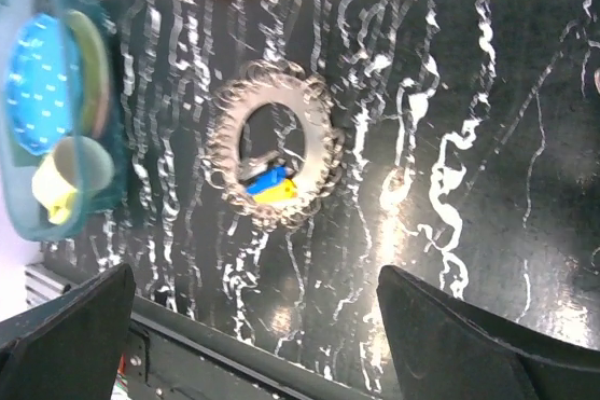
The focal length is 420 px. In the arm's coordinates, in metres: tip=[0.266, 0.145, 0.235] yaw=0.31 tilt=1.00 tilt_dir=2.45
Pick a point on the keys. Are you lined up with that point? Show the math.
Keys: pixel (271, 182)
Spot straight below the gripper: (448, 221)
Error right in the picture ~ -0.162 m
Error up in the picture ~ 0.030 m
Picture right, in the arm's axes = (cos(yaw), sin(yaw)) = (cos(0.31), sin(0.31)) = (0.952, 0.305)
Picture up, in the arm's axes = (-sin(yaw), cos(yaw)) = (-0.305, 0.952)
Move = error right * picture right + error up * picture up = -0.162 * (0.952, 0.305) + 0.030 * (-0.305, 0.952) = (-0.163, -0.021) m
Goal = tip + move = (0.266, 0.145) + (-0.163, -0.021) = (0.103, 0.124) m
Distance to move = sqrt((-0.163)**2 + (-0.021)**2) = 0.164 m
Lined up (within 0.02 m)? 0.164 >= 0.02, so no
